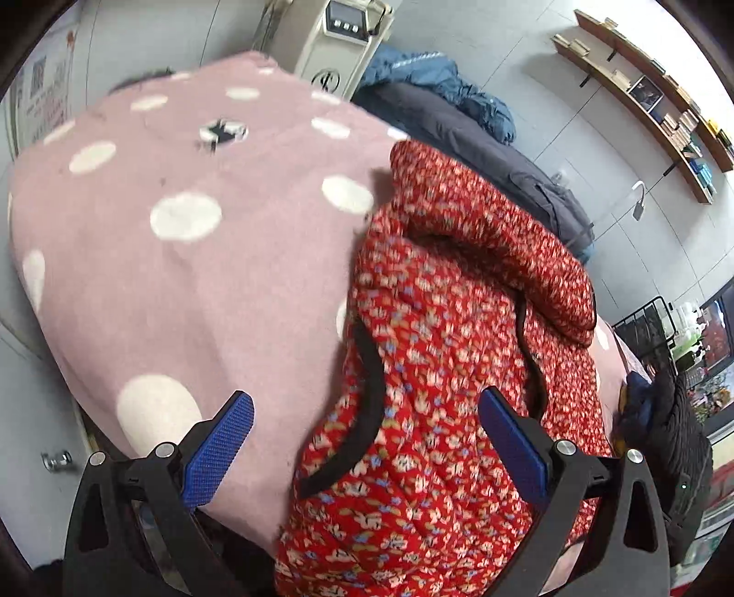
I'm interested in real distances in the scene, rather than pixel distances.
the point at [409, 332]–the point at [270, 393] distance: 5.0 inches
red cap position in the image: no red cap visible
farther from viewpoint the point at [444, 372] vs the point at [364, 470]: the point at [444, 372]
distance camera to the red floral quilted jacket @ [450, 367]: 9.4 inches
